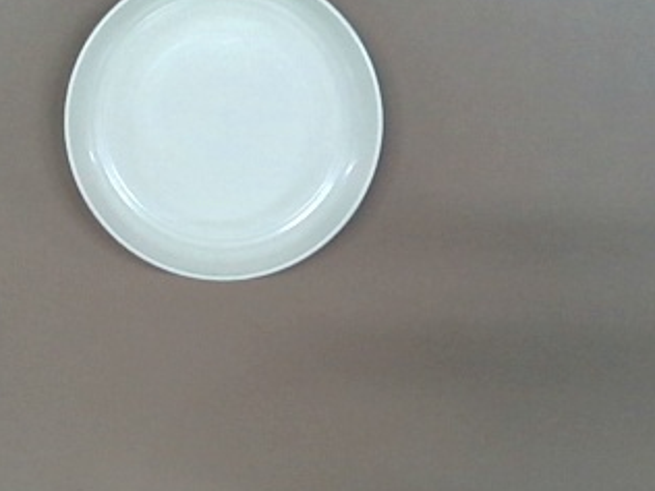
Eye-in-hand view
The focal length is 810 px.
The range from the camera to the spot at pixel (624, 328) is 23.4 inches.
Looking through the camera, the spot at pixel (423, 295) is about 22.4 inches away.
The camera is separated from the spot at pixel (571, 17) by 20.9 inches.
